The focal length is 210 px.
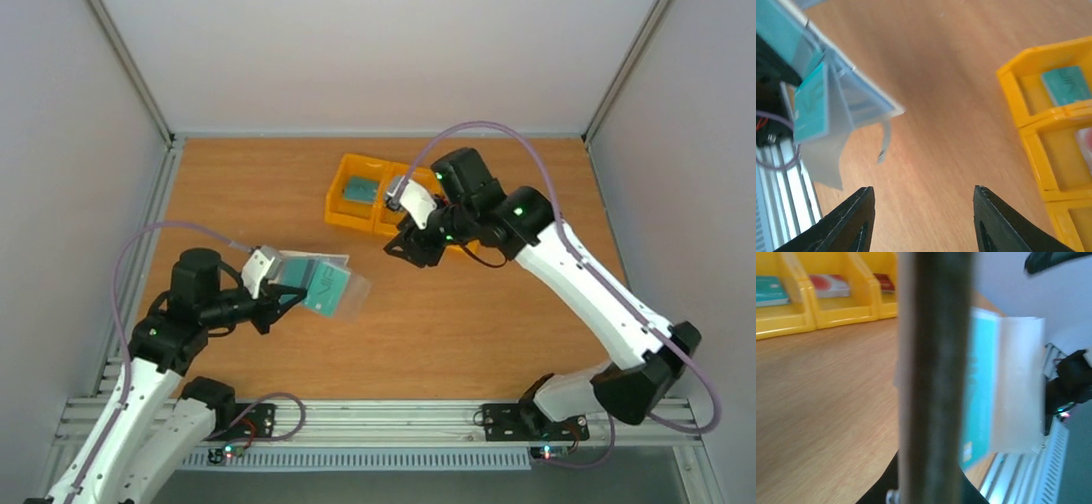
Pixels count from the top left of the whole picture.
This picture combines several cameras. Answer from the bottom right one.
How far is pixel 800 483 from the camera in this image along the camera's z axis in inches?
9.63

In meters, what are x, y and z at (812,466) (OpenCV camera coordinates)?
(-0.139, 0.114, 0.259)

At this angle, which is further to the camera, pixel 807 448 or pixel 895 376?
pixel 895 376

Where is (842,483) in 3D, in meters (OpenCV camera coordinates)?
(-0.103, 0.137, 0.261)

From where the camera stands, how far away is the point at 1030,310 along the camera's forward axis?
0.692 metres

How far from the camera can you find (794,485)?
0.792ft

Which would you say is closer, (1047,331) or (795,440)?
(795,440)

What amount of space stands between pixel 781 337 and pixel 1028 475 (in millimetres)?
499

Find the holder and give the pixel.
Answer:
[853, 315]

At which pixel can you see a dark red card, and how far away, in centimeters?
(884,283), 50.0 centimeters

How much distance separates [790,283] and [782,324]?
81 millimetres

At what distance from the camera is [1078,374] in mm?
397

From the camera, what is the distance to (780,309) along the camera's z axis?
14.39 inches

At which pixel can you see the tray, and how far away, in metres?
(835, 312), 0.356 metres

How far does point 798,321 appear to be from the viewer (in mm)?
323

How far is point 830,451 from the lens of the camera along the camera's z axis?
0.275 metres

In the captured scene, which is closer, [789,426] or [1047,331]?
[789,426]

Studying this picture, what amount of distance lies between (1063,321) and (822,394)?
735mm

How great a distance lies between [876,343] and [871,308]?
0.069 metres

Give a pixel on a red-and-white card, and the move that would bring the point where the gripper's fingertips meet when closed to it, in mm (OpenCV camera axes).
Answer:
[830, 284], offset (-194, -227, 333)

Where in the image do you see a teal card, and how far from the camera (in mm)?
(769, 291), 362 mm

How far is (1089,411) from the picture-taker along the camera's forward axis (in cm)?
57.1
